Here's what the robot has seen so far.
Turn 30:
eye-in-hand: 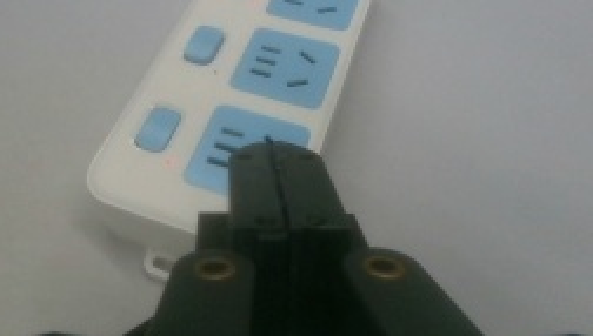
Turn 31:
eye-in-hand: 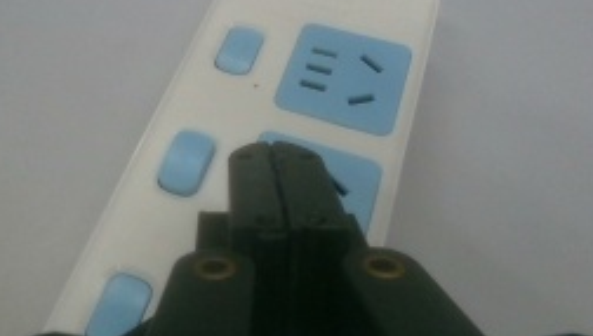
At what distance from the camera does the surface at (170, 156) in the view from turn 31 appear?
around 13.7 cm
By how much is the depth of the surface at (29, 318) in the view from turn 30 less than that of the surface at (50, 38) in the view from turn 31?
2.6 cm
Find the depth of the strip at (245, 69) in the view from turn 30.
around 19.0 cm
